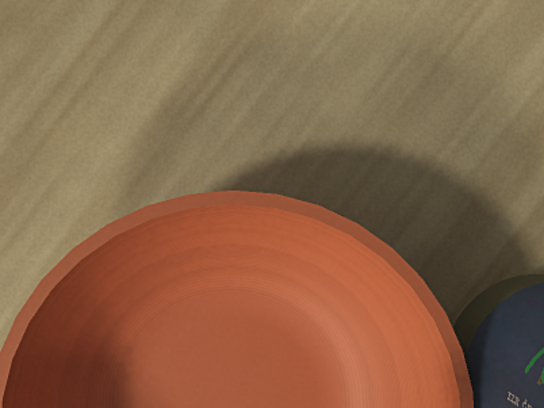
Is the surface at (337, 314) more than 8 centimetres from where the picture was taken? Yes.
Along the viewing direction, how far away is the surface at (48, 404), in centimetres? Approx. 17.5 centimetres.
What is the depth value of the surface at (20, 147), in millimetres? Approx. 189 millimetres.
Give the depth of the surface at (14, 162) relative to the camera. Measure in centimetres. Approx. 18.9 centimetres.
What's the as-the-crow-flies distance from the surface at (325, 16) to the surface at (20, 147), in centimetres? Approx. 8.2 centimetres.
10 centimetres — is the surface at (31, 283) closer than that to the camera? No.
